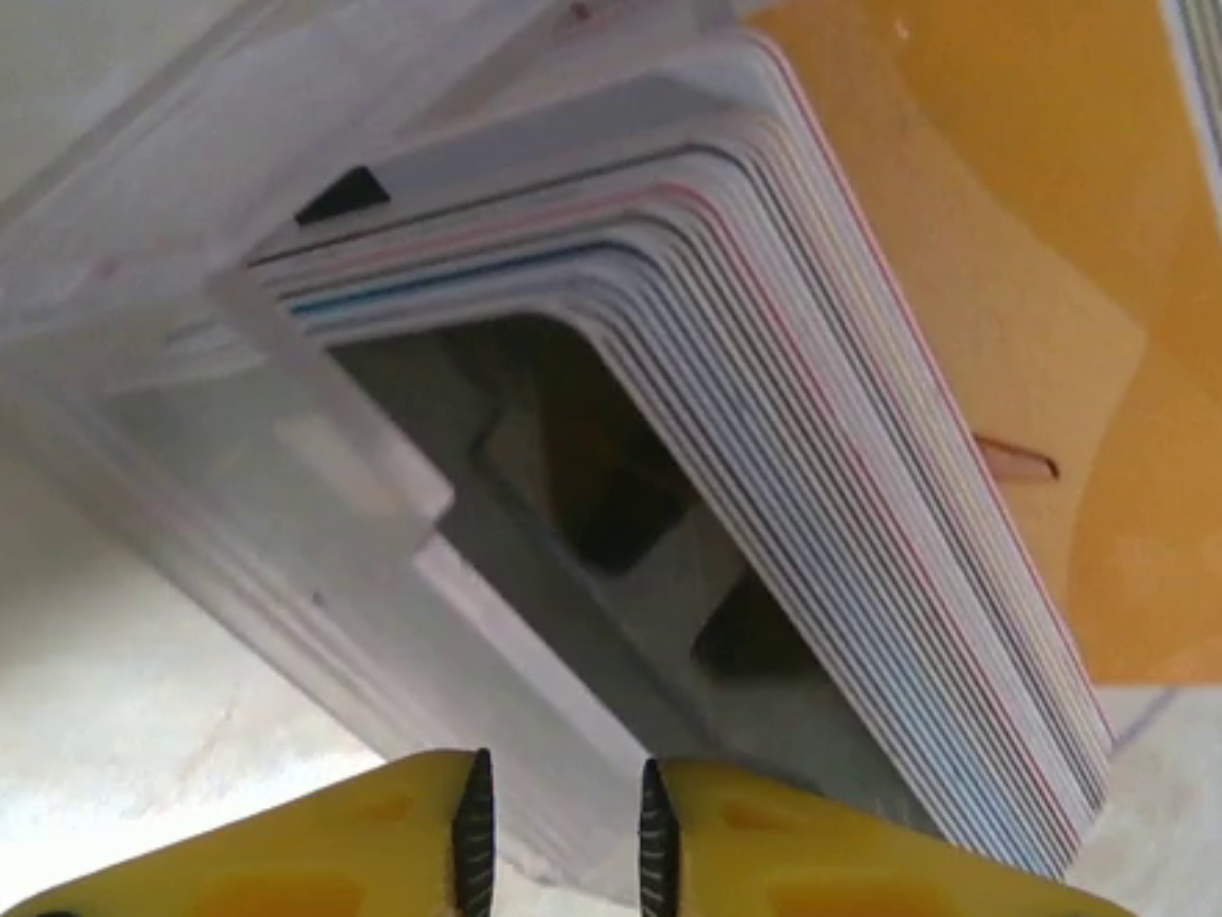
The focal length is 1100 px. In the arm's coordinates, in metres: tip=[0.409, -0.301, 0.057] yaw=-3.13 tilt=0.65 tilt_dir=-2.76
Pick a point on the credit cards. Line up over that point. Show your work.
Credit cards: at (857, 566)
Where the gripper would land: (519, 763)
Offset right in the picture ≈ 0.010 m
Offset up in the picture ≈ 0.026 m
Picture right, in the arm's axes = (cos(yaw), sin(yaw)) = (cos(-3.13), sin(-3.13)) = (-1.000, -0.012)
Picture up, in the arm's axes = (-sin(yaw), cos(yaw)) = (0.012, -1.000)
Move = offset right * picture right + offset up * picture up = 0.010 * (-1.000, -0.012) + 0.026 * (0.012, -1.000) = (-0.010, -0.026) m
New position = tip + move = (0.409, -0.301) + (-0.010, -0.026) = (0.399, -0.327) m
Distance to move = sqrt((-0.010)^2 + (-0.026)^2) = 0.028 m
Lined up to begin with (within 0.02 m)? 0.028 >= 0.02, so no
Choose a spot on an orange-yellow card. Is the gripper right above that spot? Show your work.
Orange-yellow card: at (1051, 289)
Where the gripper would land: (519, 763)
Offset right in the picture ≈ 0.029 m
Offset up in the picture ≈ 0.045 m
Picture right, in the arm's axes = (cos(yaw), sin(yaw)) = (cos(-3.13), sin(-3.13)) = (-1.000, -0.012)
Picture up, in the arm's axes = (-sin(yaw), cos(yaw)) = (0.012, -1.000)
Move = offset right * picture right + offset up * picture up = 0.029 * (-1.000, -0.012) + 0.045 * (0.012, -1.000) = (-0.028, -0.045) m
New position = tip + move = (0.409, -0.301) + (-0.028, -0.045) = (0.381, -0.346) m
Distance to move = sqrt((-0.028)^2 + (-0.045)^2) = 0.053 m
Lined up (within 0.02 m)? 0.053 >= 0.02, so no
